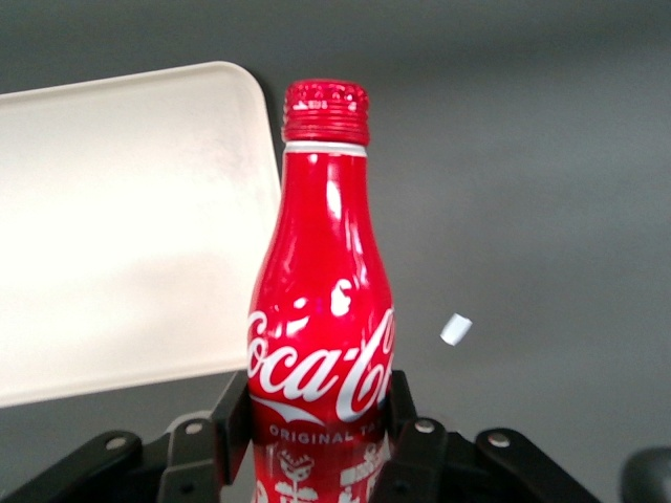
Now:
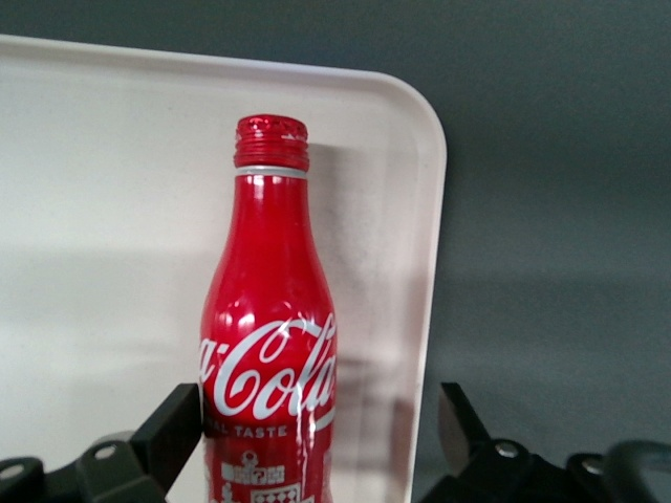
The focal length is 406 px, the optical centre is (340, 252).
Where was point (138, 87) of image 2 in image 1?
[92, 98]
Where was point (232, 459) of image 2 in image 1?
moved
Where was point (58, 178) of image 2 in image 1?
[68, 158]
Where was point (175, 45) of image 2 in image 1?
[104, 69]
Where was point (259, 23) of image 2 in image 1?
[144, 44]
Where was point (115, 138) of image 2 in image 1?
[90, 129]
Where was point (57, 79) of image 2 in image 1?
[48, 104]
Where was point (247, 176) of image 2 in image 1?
moved
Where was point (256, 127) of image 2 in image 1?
moved
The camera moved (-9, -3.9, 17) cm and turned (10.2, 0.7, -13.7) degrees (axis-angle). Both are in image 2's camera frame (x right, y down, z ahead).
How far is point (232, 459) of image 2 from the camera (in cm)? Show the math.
In image 1: it moved, so can't triangulate
Depth by eye ≈ 13.1 cm
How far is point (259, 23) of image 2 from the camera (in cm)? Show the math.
In image 1: (144, 44)
Lens distortion: small
With the camera's turn undone = (144, 44) rotated by (-10.2, -0.7, 13.7) degrees = (196, 90)
Parallax in y = 90 - 23 = 67 px
Pixels from centre = 90 - 252 = -162 px
Depth = (focal length × move down - pixels from centre × move ahead) / parallax = (406 × (-3.9) - (-162) × 17) / 67 = (-1583.4 - (-2754)) / 67 = 1170.6 / 67 = 17.5 cm
